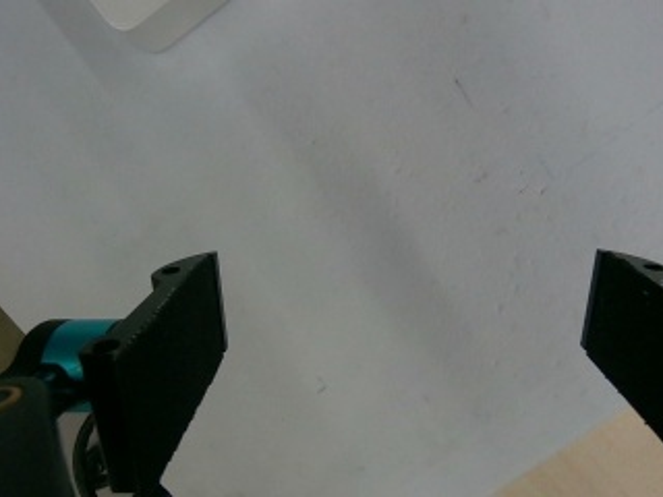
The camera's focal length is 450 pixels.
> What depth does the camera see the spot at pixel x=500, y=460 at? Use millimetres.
roughly 228mm
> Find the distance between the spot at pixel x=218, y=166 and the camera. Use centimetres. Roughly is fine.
roughly 21cm
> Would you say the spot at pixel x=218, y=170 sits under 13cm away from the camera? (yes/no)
no
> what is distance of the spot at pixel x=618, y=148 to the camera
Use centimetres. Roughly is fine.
roughly 20cm
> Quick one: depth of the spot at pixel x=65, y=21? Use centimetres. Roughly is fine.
roughly 20cm
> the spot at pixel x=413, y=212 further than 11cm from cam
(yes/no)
yes
